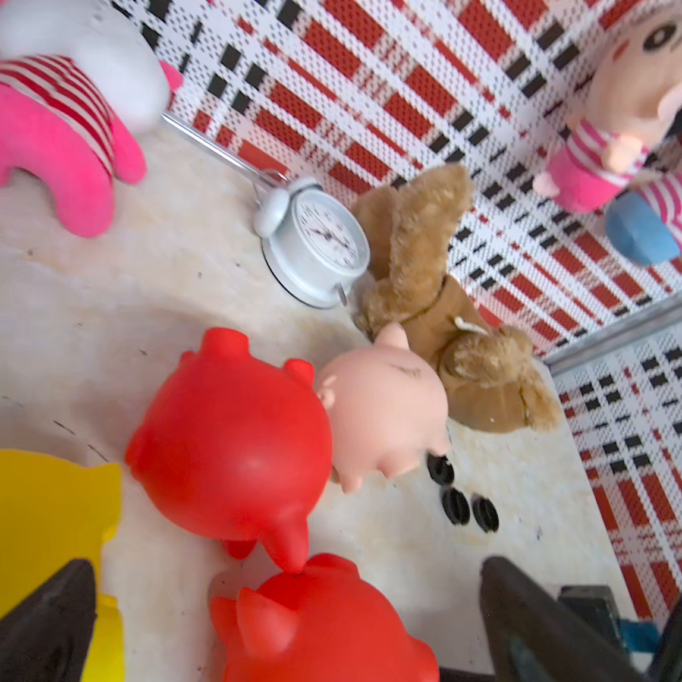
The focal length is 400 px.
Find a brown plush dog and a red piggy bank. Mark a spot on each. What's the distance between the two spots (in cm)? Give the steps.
Brown plush dog: at (502, 399), depth ≈ 42.3 cm
Red piggy bank: at (229, 449), depth ≈ 20.3 cm
Gap in the image plane ≈ 25.9 cm
Depth gap = 42.3 − 20.3 = 22.0 cm
Distance = √(gap in the image plane² + depth gap²) = √(25.9² + 22.0²) = 34.0 cm
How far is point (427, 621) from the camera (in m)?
0.340
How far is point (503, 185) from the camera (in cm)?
54.9
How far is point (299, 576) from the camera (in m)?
0.219
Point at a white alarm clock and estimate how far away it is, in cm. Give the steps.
Location: (316, 248)
Opposite edges: (264, 196), (351, 284)
Apparent size = √((351 − 264)² + (284 − 196)²) = 124 px
True size ≈ 12.0 cm
Depth = focal length × true size ÷ apparent size = 400 × 12.0 ÷ 124 = 38.7 cm
